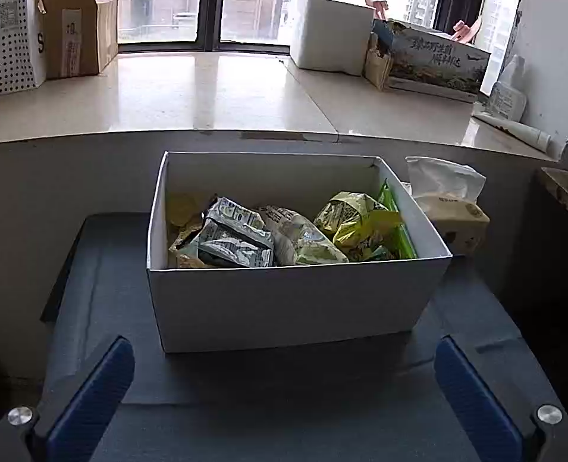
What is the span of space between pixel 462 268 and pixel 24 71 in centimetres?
88.4

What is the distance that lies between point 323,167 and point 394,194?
0.100 m

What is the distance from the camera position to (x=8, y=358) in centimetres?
68.3

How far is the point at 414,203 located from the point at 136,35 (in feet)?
2.838

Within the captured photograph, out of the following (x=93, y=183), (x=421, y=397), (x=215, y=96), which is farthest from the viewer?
(x=215, y=96)

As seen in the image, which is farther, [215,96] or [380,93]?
[380,93]

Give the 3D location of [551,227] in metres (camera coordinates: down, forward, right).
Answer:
(-0.010, 0.770, 0.697)

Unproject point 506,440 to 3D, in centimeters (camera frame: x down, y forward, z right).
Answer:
(4.9, 6.4, 5.2)

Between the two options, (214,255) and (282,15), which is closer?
(214,255)

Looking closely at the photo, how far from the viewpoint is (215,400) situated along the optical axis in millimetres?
315

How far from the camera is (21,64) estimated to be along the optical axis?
1.765 feet

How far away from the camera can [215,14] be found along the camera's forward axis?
2.721 ft

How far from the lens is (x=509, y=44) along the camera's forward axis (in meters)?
0.729

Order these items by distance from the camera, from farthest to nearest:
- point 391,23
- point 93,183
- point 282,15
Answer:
point 282,15, point 391,23, point 93,183

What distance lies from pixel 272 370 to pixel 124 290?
19.8 cm

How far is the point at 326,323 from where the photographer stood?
36.1cm

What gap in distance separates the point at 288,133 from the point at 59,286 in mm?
470

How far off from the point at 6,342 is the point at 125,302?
562 mm

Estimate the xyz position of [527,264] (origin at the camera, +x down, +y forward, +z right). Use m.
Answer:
(0.093, 0.850, 0.676)

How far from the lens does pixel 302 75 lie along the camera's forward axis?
76.1 cm

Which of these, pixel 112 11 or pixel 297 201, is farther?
pixel 112 11

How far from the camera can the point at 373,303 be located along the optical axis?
0.355 metres

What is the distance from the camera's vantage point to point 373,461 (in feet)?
0.925
